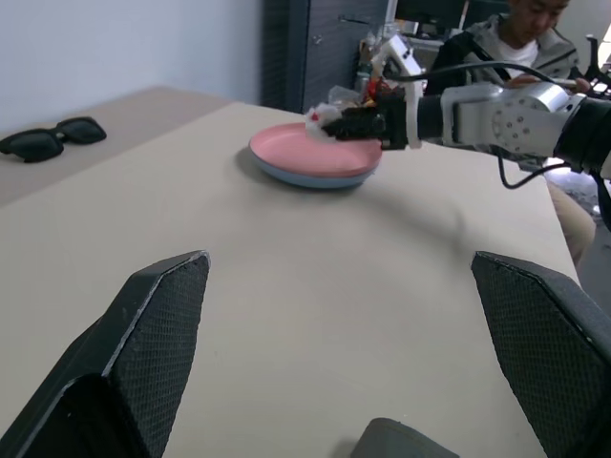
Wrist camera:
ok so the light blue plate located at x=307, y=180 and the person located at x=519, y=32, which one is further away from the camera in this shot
the person
